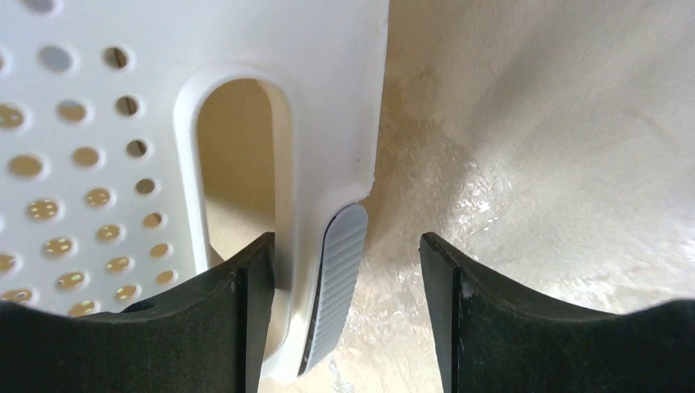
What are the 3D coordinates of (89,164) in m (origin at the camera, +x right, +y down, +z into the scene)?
(-0.072, -0.010, 0.094)

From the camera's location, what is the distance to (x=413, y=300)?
0.783 ft

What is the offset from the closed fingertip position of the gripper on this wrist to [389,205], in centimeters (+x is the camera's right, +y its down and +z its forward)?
(2.4, -1.3, 7.3)

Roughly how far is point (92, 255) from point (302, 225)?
0.064 metres

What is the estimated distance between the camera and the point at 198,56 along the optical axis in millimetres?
89

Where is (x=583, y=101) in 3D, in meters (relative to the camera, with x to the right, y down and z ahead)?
(0.095, -0.042, 0.145)

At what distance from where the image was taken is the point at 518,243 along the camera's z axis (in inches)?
7.18

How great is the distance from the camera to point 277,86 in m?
0.100

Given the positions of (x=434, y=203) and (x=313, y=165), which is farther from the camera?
(x=434, y=203)

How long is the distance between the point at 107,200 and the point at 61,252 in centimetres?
2.0

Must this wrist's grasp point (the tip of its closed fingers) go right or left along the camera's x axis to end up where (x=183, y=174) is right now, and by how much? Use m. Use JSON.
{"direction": "left", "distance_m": 0.049}

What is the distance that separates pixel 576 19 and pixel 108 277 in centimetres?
19.2

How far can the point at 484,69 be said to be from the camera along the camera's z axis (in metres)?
0.163

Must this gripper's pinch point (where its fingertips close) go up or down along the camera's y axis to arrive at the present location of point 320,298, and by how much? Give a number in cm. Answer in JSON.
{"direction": "down", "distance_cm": 2.4}

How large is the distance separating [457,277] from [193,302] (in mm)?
66

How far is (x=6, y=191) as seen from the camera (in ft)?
0.284

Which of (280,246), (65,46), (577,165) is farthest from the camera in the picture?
(577,165)

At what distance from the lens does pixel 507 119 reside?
0.539ft

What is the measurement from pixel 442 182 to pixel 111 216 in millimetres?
152

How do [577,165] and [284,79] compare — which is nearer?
[284,79]

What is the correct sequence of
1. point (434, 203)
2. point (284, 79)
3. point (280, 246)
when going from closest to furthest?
point (284, 79) → point (280, 246) → point (434, 203)

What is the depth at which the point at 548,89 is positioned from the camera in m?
0.150

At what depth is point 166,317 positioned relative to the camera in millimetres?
62

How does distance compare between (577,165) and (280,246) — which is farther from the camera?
(577,165)

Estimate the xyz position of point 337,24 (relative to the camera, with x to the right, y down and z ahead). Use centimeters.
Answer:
(-0.5, -5.2, 10.3)

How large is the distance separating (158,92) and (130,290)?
0.219 feet

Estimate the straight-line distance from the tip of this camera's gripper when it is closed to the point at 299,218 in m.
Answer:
0.032
